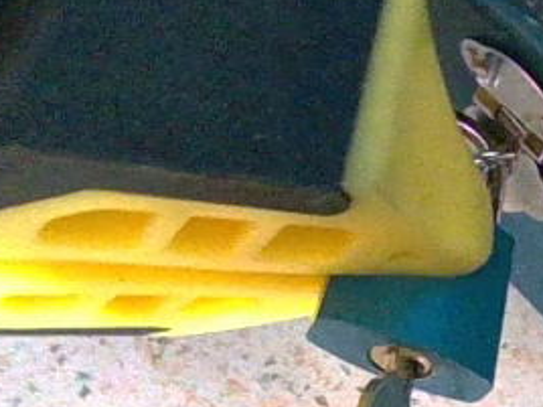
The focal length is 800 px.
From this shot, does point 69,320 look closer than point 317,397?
Yes

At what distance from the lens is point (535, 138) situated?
0.363ft

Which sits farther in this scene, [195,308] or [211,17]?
[195,308]

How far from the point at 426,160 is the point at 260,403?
0.09 m

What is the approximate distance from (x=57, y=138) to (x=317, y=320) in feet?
0.16

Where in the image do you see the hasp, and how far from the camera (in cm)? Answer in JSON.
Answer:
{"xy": [515, 144], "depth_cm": 11.8}

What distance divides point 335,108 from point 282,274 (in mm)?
29

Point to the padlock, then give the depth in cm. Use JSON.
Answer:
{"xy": [416, 314], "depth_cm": 10.0}

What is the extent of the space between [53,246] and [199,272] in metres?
0.02

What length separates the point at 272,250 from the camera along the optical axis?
0.288 feet

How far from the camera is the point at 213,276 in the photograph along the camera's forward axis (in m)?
0.10

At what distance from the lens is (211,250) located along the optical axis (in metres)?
0.08

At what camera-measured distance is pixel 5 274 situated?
85 mm

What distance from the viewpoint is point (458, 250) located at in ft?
0.32

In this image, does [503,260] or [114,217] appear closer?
[114,217]

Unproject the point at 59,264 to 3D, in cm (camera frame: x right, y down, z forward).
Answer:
(-2.2, 0.6, 8.5)

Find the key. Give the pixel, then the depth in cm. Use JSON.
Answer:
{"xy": [381, 403], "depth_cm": 10.2}

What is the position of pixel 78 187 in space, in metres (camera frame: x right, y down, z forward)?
(-0.015, -0.001, 0.066)

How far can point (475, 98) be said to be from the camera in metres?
0.12

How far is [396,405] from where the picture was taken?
103 mm
